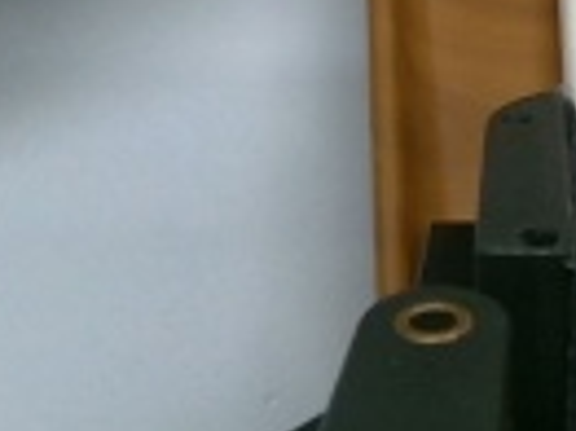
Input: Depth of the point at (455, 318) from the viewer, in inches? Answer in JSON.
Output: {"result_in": 2.8}
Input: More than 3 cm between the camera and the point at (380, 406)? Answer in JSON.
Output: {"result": true}
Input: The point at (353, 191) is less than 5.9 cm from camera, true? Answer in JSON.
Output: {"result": false}
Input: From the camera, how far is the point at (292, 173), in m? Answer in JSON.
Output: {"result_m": 0.127}
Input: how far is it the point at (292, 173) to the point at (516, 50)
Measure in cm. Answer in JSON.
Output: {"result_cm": 3.6}
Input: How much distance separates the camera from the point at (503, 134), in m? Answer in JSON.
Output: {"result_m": 0.090}
